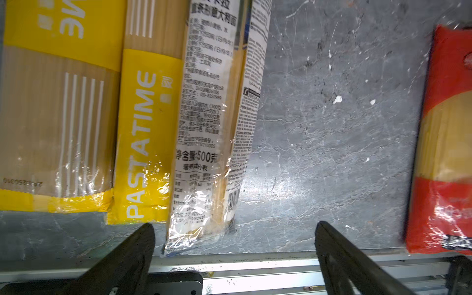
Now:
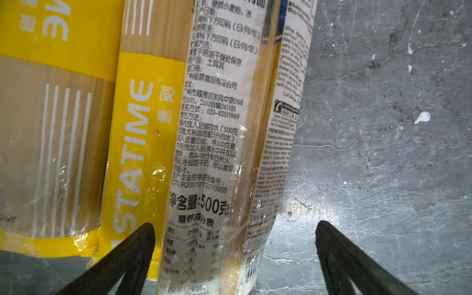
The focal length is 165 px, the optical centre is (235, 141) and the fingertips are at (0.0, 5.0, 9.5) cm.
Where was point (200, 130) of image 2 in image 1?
[196, 106]
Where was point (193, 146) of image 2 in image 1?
[192, 117]
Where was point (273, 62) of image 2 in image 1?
[242, 62]
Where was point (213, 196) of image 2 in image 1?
[206, 151]
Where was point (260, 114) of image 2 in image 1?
[234, 96]
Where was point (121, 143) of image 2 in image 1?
[132, 119]
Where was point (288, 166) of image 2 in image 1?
[254, 133]
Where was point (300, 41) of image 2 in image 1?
[259, 48]
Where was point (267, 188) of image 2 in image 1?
[240, 146]
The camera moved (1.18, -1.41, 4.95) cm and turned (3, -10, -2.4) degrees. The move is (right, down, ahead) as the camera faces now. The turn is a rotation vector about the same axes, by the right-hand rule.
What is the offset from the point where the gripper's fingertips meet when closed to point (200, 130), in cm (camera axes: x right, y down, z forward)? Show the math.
Same point in image 1: (196, 106)
Lens distortion: small
With the camera's turn undone = (196, 106) rotated by (-3, 10, 2.4) degrees = (227, 115)
Shift in x = 227 - 200 = 27 px
Pixels from centre = 227 - 235 = -8 px
Depth = (focal length · move right - pixels from centre · move ahead) / shift = (165 · 1.18 - (-8) · 4.95) / 27 = (194.7 - (-39.6)) / 27 = 234.3 / 27 = 8.7 cm
Right of the camera = (x - centre x) · depth / focal length = (200 - 235) · 8.7 / 165 = -1.8 cm
Down from the camera = (y - centre y) · depth / focal length = (130 - 141) · 8.7 / 165 = -0.6 cm
Offset = (right, down, depth) - fingertips = (-1.8, -0.6, 8.7) - (0.0, 5.0, 9.5) = (-1.8, -5.6, -0.8) cm
If I closed now, would that point be between the fingertips? no
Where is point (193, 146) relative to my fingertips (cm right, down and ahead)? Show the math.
Same point in image 1: (192, 117)
Lens distortion: small
With the camera's turn undone = (192, 117) rotated by (-3, 10, 2.4) degrees = (223, 125)
Shift in x = 223 - 193 = 30 px
Pixels from centre = 223 - 235 = -12 px
Depth = (focal length · move right - pixels from centre · move ahead) / shift = (165 · 1.18 - (-12) · 4.95) / 30 = (194.7 - (-59.4)) / 30 = 254.1 / 30 = 8.5 cm
Right of the camera = (x - centre x) · depth / focal length = (193 - 235) · 8.5 / 165 = -2.2 cm
Down from the camera = (y - centre y) · depth / focal length = (146 - 141) · 8.5 / 165 = 0.3 cm
Offset = (right, down, depth) - fingertips = (-2.2, 0.3, 8.5) - (0.0, 5.0, 9.5) = (-2.2, -4.7, -1.0) cm
If I closed now, would that point be between the fingertips? no
